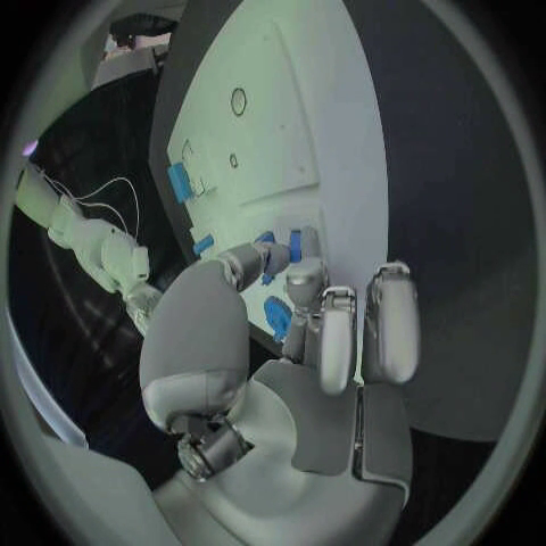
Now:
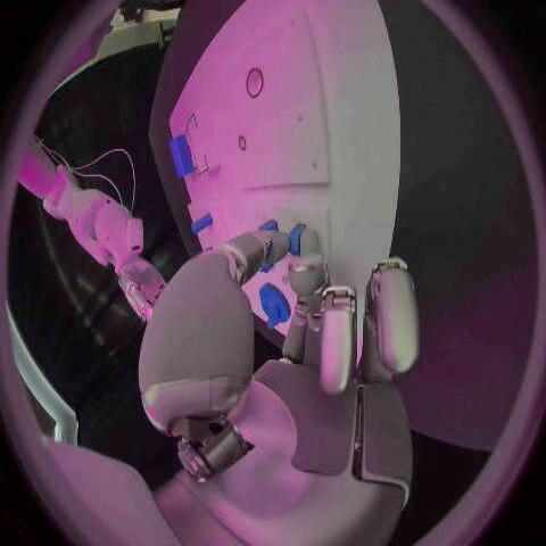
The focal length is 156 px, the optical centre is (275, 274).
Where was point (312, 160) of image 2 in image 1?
[298, 165]
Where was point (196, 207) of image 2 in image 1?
[197, 229]
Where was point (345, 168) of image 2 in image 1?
[331, 167]
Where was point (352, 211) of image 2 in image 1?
[343, 207]
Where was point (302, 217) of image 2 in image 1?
[296, 223]
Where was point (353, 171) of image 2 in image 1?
[339, 167]
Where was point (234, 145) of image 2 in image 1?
[227, 164]
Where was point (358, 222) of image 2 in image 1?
[351, 218]
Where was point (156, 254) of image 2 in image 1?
[161, 277]
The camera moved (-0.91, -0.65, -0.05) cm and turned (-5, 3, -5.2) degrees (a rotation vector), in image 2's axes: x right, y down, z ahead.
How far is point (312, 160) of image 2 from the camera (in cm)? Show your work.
Match in image 1: (298, 165)
Lens distortion: too large to triangulate
Depth by eye ≈ 10.6 cm
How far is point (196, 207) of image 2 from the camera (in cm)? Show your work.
Match in image 1: (197, 229)
Lens distortion: too large to triangulate
Depth by eye ≈ 28.9 cm
